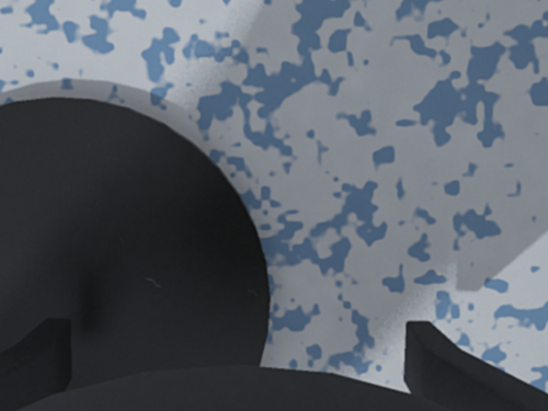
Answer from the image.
Q1. Vertical offset of the coaster at <60, 247> w.r.t. gripper axis, tool frame. I need it in millimetres.
A1. 21mm up

Q2. Left of the end effector or right of it, where's the coaster at <60, 247>?
A2. Left

Q3. What's the planar correction from the current tool axis to the surface at <413, 84> in millimetres?
A3. 42mm right / 60mm up

Q4. Relative to the gripper's current aim, how far over and up or down is the surface at <390, 376> in millimetres?
A4. 39mm right / 14mm down

Q5. How far is the coaster at <60, 247> from me, looking through this camera in millimetres?
A5. 167mm

Q6. In gripper-forward terms, how far away is the surface at <390, 376> from the tips in millimetres?
A6. 16mm

